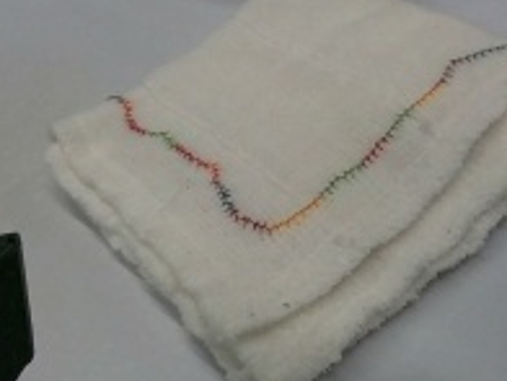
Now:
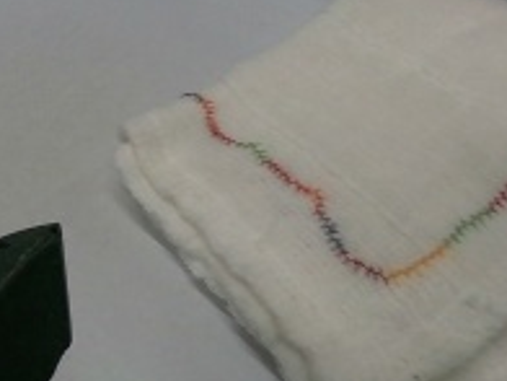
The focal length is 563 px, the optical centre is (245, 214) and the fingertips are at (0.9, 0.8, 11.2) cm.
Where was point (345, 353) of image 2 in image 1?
[228, 292]
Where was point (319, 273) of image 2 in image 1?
[213, 231]
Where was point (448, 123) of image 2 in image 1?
[329, 97]
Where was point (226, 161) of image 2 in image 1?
[140, 149]
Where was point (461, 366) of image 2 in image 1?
[328, 294]
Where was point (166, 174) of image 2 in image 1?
[89, 164]
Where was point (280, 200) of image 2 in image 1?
[184, 176]
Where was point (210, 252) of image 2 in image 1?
[123, 225]
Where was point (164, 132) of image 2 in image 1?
[88, 130]
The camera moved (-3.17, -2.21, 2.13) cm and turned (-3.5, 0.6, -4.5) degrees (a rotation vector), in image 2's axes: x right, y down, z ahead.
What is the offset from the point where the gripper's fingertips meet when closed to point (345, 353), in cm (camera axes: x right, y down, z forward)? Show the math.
Same point in image 1: (228, 292)
Lens distortion: small
With the camera's turn undone = (228, 292) rotated by (3.5, -0.6, 4.5) degrees = (218, 255)
Parallax in x = 218 - 345 = -127 px
Pixels from centre = 218 - 245 = -27 px
Depth = (focal length * move right - pixels from centre * move ahead) / parallax = (563 * (-3.17) - (-27) * 2.13) / (-127) = (-1784.71 - (-57.51)) / (-127) = -1727.2 / (-127) = 13.6 cm
Right of the camera = (x - centre x) * depth / focal length = (345 - 245) * 13.6 / 563 = 2.4 cm
Down from the camera = (y - centre y) * depth / focal length = (353 - 214) * 13.6 / 563 = 3.4 cm
From the fingertips = (right, down, depth) - fingertips = (2.4, 3.4, 13.6) - (0.9, 0.8, 11.2) = (1.5, 2.6, 2.4) cm
Between the fingers? no
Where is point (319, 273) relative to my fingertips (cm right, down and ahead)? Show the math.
Same point in image 1: (213, 231)
Lens distortion: small
With the camera's turn undone = (213, 231) rotated by (3.5, -0.6, 4.5) degrees = (207, 194)
Parallax in x = 207 - 319 = -112 px
Pixels from centre = 207 - 245 = -38 px
Depth = (focal length * move right - pixels from centre * move ahead) / parallax = (563 * (-3.17) - (-38) * 2.13) / (-112) = (-1784.71 - (-80.94)) / (-112) = -1703.77 / (-112) = 15.2 cm
Right of the camera = (x - centre x) * depth / focal length = (319 - 245) * 15.2 / 563 = 2.0 cm
Down from the camera = (y - centre y) * depth / focal length = (273 - 214) * 15.2 / 563 = 1.6 cm
From the fingertips = (right, down, depth) - fingertips = (2.0, 1.6, 15.2) - (0.9, 0.8, 11.2) = (1.1, 0.8, 4.0) cm
Between the fingers? no
